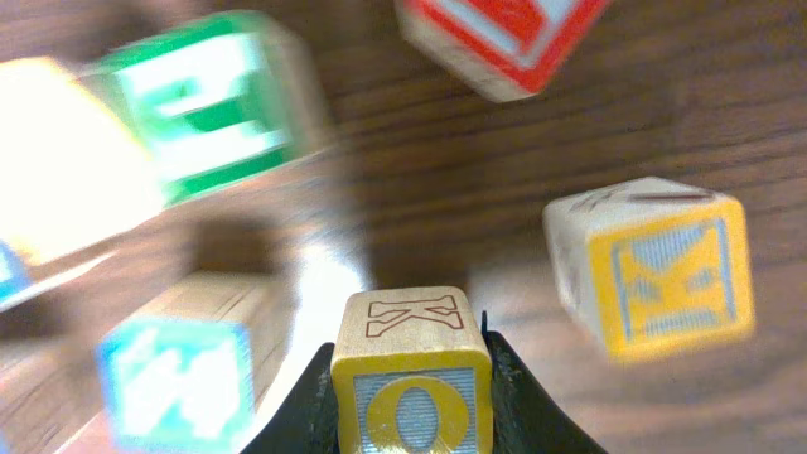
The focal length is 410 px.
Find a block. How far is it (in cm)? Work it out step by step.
Location: (410, 363)
Endpoints: (332, 371), (491, 369)
Size in the image = sqrt((491 - 332)^2 + (371 - 369)^2) = 159 px
Physical size ≈ 3.0 cm
Depth = focal length * physical size / size in the image = 410 * 3.0 / 159 = 7.7 cm
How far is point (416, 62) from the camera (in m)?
0.108
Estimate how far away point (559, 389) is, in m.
0.129
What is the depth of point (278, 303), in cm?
12.1
